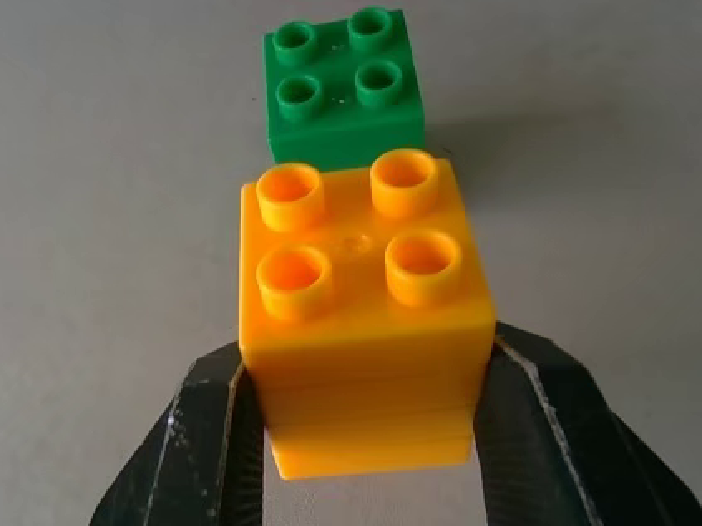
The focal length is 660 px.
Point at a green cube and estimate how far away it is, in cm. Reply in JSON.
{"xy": [342, 85], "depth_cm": 13.1}
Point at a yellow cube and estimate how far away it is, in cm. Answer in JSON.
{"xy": [364, 309], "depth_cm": 8.5}
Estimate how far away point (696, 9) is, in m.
0.171
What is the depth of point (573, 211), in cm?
14.8
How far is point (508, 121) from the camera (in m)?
0.164
